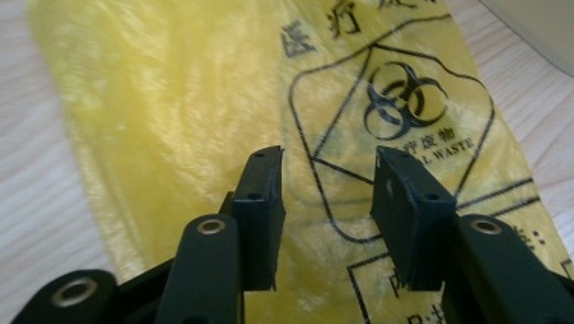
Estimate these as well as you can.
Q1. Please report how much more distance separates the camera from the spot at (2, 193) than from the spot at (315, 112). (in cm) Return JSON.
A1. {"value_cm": 2.2}

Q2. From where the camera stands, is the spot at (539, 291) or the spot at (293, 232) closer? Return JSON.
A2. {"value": "spot at (539, 291)"}

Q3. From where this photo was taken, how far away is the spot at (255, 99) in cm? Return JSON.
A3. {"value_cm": 10.3}

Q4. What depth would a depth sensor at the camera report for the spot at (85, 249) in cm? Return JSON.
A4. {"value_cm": 11.3}

